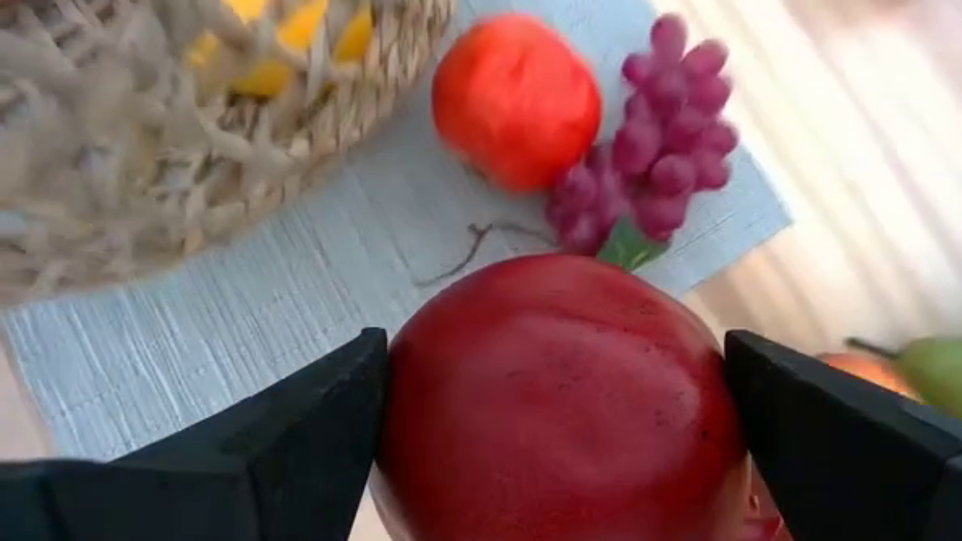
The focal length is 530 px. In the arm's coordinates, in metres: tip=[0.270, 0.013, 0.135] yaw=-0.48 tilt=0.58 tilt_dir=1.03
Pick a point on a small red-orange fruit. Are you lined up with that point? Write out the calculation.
Small red-orange fruit: pixel (517, 97)
Going straight down, the gripper lands at: (564, 348)
Error right in the image ≈ -0.007 m
Error up in the image ≈ 0.100 m
Image right, in the arm's axes = (cos(yaw), sin(yaw)) = (cos(-0.48), sin(-0.48)) = (0.887, -0.462)
Image up, in the arm's axes = (-sin(yaw), cos(yaw)) = (0.462, 0.887)
Move = error right × image right + error up × image up = -0.007 × (0.887, -0.462) + 0.100 × (0.462, 0.887) = (0.040, 0.092) m
Target = tip + move = (0.270, 0.013) + (0.040, 0.092) = (0.310, 0.105) m
Length of the move = √(0.040² + 0.092²) = 0.100 m
Lined up (within 0.02 m)? 0.100 ≥ 0.02, so no
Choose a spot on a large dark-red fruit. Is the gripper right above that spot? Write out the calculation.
Large dark-red fruit: pixel (557, 402)
Going straight down, the gripper lands at: (564, 348)
Error right in the image ≈ -0.004 m
Error up in the image ≈ -0.010 m
Image right, in the arm's axes = (cos(yaw), sin(yaw)) = (cos(-0.48), sin(-0.48)) = (0.887, -0.462)
Image up, in the arm's axes = (-sin(yaw), cos(yaw)) = (0.462, 0.887)
Move = error right × image right + error up × image up = -0.004 × (0.887, -0.462) + (-0.010) × (0.462, 0.887) = (-0.008, -0.007) m
Target = tip + move = (0.270, 0.013) + (-0.008, -0.007) = (0.262, 0.006) m
Length of the move = √((-0.008)² + (-0.007)²) = 0.011 m
Lined up (within 0.02 m)? 0.011 < 0.02, so yes
